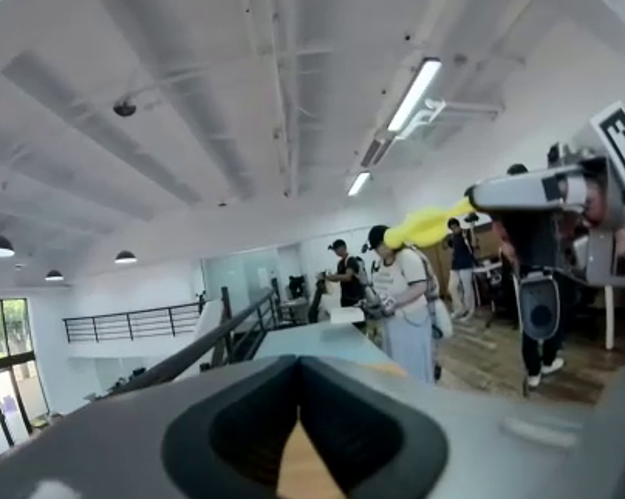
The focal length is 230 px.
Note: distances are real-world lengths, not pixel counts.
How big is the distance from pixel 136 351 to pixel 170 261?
9.544 feet

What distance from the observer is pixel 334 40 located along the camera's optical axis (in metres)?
1.928

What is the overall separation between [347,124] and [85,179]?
16.704 feet

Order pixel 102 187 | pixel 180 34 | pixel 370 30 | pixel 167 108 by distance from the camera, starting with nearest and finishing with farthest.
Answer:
pixel 180 34 → pixel 370 30 → pixel 167 108 → pixel 102 187

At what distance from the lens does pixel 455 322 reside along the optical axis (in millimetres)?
3480

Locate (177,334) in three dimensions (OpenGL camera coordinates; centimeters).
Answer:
(-372.2, -241.5, -569.1)

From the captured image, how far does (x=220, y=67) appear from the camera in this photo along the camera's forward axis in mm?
2049

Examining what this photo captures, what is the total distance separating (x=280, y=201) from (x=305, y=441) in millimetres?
5892

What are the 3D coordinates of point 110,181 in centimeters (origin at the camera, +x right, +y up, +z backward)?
(-408.8, 137.1, -365.5)

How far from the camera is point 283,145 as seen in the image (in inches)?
141.66

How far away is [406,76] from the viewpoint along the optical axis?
2335 mm

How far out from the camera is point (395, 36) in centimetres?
189.6

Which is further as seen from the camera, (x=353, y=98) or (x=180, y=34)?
(x=353, y=98)

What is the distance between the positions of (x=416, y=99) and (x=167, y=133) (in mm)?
3569

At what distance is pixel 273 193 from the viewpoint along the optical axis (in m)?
6.147

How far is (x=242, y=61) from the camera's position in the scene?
2051mm

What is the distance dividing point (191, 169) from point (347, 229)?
4.119 metres

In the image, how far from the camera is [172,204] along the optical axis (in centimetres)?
555.6

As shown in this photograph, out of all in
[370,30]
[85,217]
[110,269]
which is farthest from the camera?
[110,269]

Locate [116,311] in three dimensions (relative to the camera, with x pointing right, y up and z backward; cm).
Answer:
(-560.2, -186.1, -534.8)

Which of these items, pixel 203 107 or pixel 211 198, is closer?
pixel 203 107

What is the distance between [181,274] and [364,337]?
5.756 meters

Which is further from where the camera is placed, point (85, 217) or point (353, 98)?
point (85, 217)
